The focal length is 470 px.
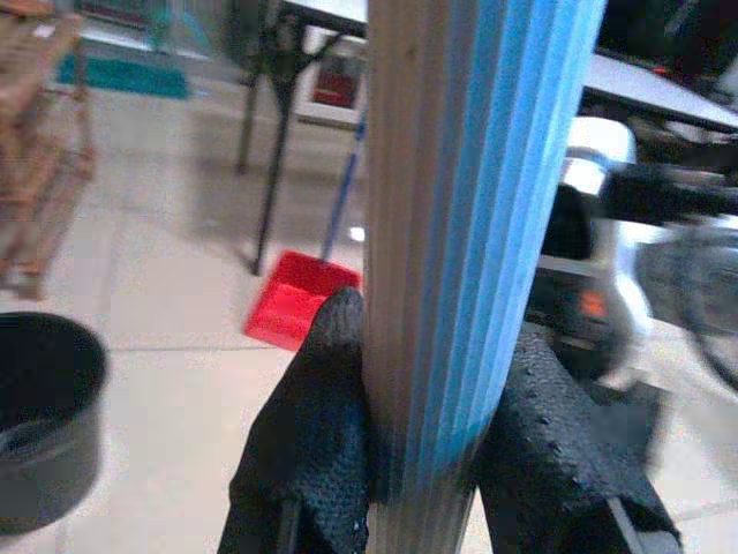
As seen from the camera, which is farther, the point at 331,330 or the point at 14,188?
the point at 14,188

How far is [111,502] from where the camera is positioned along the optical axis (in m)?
0.777

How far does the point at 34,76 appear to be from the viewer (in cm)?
87.4

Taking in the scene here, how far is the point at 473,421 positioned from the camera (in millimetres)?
62

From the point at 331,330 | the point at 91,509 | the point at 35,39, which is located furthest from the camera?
the point at 35,39

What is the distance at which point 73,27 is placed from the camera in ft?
3.522

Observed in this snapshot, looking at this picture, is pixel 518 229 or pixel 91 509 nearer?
pixel 518 229

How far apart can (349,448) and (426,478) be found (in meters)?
0.016

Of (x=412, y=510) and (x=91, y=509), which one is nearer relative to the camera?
(x=412, y=510)

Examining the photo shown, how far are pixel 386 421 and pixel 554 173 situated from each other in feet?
0.128

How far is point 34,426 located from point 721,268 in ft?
3.239

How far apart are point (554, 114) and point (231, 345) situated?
1.073 metres

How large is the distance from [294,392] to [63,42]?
1265mm

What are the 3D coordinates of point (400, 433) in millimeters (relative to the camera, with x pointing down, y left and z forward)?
(22, -4, 64)

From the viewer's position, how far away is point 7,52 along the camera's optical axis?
905mm

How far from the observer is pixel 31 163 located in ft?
3.176

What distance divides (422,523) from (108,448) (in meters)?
0.934

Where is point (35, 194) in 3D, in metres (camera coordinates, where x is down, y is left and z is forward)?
(-0.155, 0.654, 0.900)

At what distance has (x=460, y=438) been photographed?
0.063m

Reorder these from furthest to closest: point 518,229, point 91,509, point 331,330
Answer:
point 91,509
point 331,330
point 518,229

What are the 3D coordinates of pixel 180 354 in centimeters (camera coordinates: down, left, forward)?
(17.3, 41.1, 100.0)

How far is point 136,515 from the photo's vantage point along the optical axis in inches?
30.46

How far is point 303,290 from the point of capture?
4.098 ft
